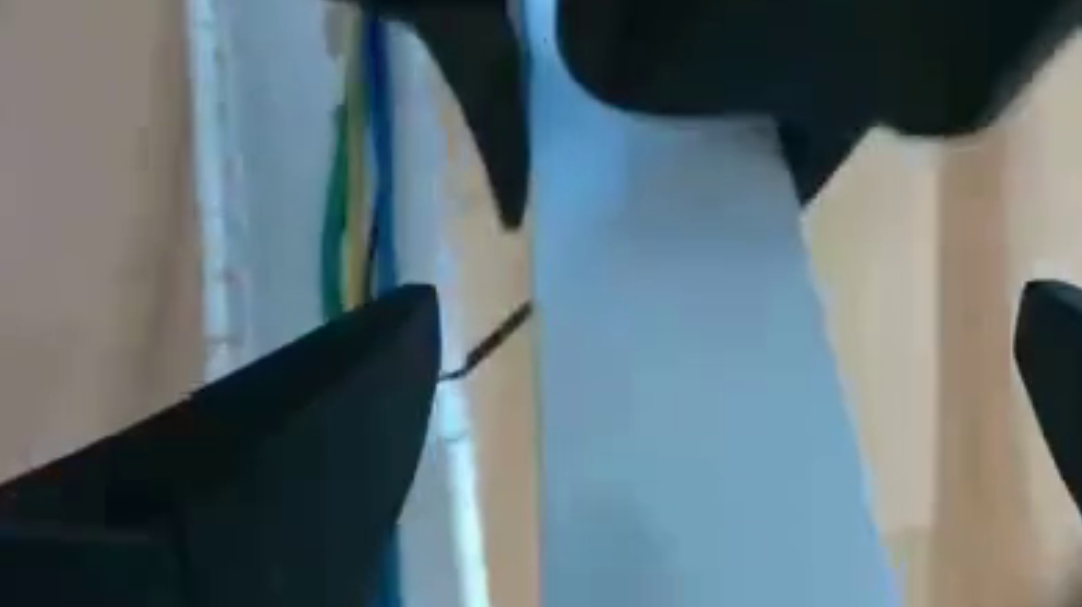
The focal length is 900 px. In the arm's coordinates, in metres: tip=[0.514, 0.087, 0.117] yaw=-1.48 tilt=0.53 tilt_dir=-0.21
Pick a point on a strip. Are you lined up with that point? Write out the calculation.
Strip: at (666, 445)
Where the gripper would land: (714, 332)
Gap right in the image ≈ -0.008 m
Gap up in the image ≈ -0.015 m
Image right, in the arm's axes = (cos(yaw), sin(yaw)) = (cos(-1.48), sin(-1.48)) = (0.091, -0.996)
Image up, in the arm's axes = (-sin(yaw), cos(yaw)) = (0.996, 0.091)
Move = gap right · image right + gap up · image up = -0.008 · (0.091, -0.996) + (-0.015) · (0.996, 0.091) = (-0.016, 0.007) m
New position = tip + move = (0.514, 0.087) + (-0.016, 0.007) = (0.498, 0.094) m
Length of the move = √((-0.016)² + 0.007²) = 0.017 m
Lined up (within 0.02 m)? 0.017 < 0.02, so yes
